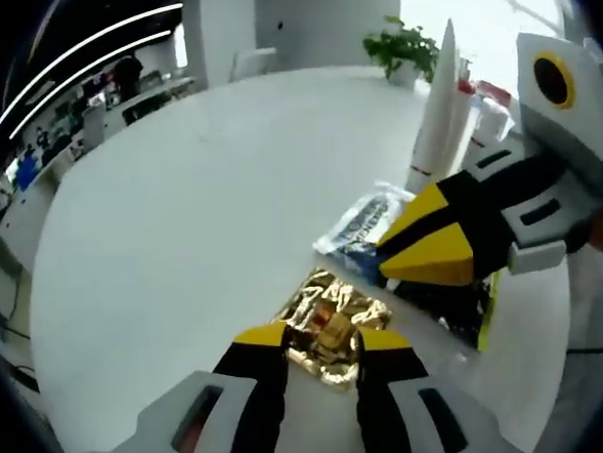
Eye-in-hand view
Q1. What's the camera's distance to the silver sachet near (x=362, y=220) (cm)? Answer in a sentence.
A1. Along the camera's viewing axis, the silver sachet near (x=362, y=220) is 18.4cm out.

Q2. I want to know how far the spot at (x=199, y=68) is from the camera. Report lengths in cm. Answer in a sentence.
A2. The z-distance from the camera to the spot at (x=199, y=68) is 190.9cm.

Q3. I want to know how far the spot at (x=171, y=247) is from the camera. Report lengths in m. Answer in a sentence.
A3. The estimated depth of the spot at (x=171, y=247) from the camera is 0.176m.

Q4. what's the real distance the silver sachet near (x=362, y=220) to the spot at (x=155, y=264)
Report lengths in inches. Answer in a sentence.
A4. The spot at (x=155, y=264) lies at a distance from the silver sachet near (x=362, y=220) of about 7.6in.

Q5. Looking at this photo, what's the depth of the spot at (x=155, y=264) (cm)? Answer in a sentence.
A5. From the viewpoint of this photo, the spot at (x=155, y=264) is 16.3cm away.

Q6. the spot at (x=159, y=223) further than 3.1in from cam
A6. yes

